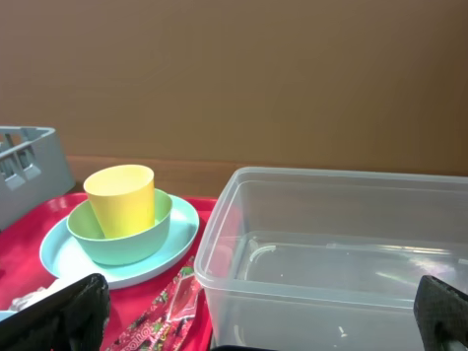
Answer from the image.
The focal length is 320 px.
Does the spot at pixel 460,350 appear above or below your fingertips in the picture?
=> below
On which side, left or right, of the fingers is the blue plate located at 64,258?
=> left
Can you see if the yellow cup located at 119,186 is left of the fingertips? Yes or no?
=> yes
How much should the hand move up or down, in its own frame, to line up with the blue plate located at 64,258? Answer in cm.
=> down 17.1 cm
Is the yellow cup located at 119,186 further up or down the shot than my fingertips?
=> up
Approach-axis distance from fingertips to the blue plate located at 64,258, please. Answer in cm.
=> 21.8 cm
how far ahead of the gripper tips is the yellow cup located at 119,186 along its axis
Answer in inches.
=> 10.0 in
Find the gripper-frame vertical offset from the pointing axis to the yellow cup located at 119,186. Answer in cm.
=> down 9.6 cm
